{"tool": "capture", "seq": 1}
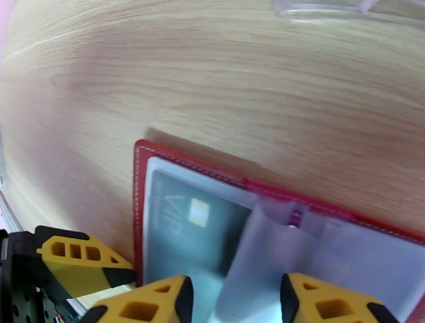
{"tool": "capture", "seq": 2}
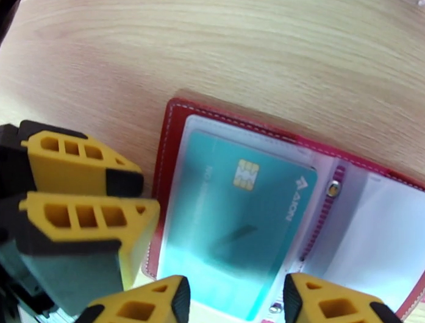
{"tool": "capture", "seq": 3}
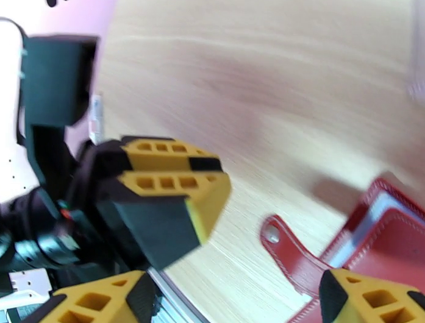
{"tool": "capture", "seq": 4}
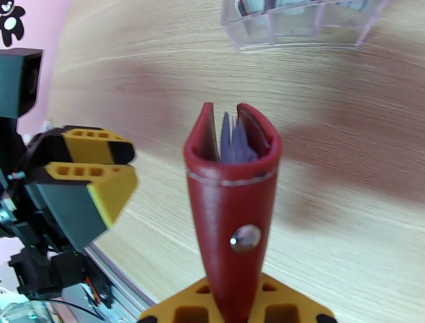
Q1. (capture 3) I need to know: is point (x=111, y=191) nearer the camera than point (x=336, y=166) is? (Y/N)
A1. Y

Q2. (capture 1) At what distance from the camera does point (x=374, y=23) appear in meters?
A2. around 0.07 m

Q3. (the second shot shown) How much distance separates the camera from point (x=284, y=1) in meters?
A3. around 0.09 m

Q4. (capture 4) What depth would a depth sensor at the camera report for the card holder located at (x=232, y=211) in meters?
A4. around 0.05 m

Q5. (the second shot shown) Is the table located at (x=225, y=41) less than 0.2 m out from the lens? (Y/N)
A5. Y

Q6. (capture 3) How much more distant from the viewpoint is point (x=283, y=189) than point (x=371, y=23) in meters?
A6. around 0.06 m

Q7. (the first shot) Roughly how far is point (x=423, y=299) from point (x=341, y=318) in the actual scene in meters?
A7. around 0.06 m

